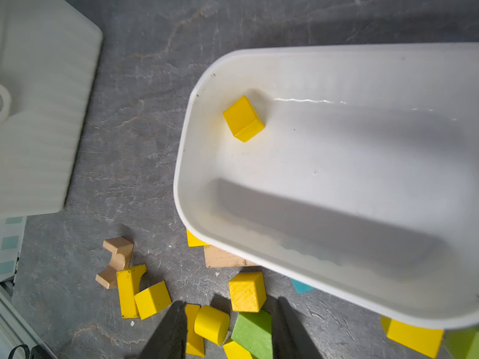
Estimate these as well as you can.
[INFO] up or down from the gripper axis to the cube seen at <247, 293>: down
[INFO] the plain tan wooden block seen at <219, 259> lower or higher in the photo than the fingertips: higher
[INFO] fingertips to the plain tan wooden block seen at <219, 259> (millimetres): 162
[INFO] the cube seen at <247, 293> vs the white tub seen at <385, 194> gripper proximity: cube
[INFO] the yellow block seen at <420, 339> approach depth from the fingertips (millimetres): 42
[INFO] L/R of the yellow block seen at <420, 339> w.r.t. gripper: right
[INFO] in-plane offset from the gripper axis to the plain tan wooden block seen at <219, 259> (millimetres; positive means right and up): (-10, -91)
